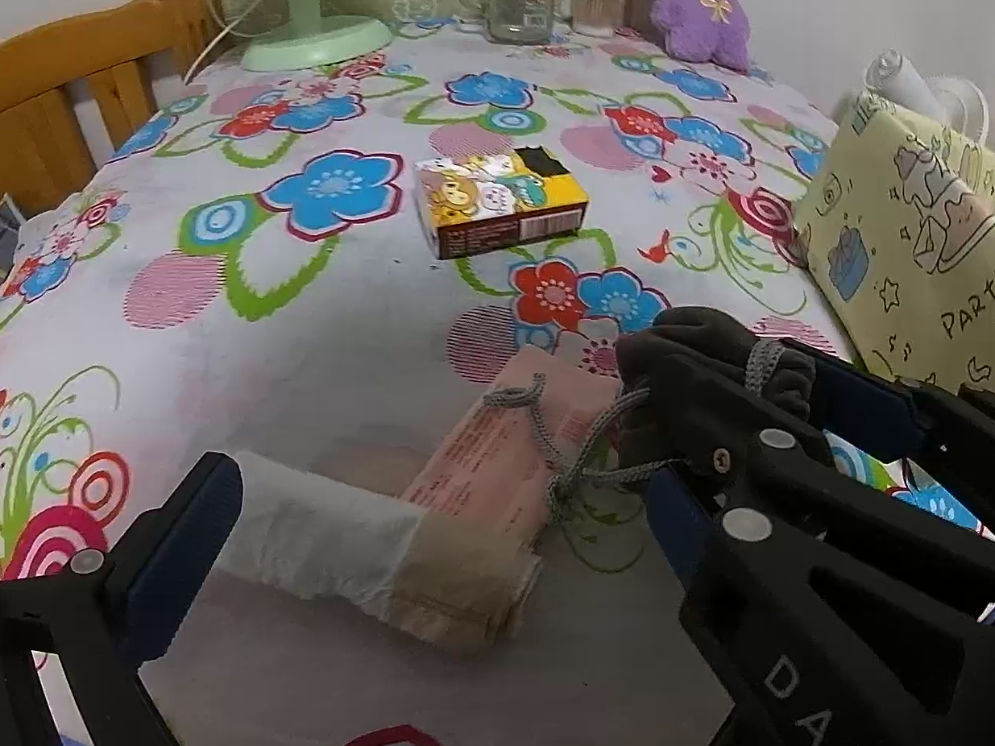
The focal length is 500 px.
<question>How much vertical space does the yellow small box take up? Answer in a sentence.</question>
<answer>The yellow small box stands 2.5 cm high.</answer>
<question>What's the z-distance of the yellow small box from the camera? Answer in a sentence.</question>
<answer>The distance between the camera and the yellow small box comes out to 21.4 cm.</answer>
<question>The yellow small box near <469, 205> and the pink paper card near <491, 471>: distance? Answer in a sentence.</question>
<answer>The vector from the yellow small box near <469, 205> to the pink paper card near <491, 471> has a length of 11.9 cm.</answer>
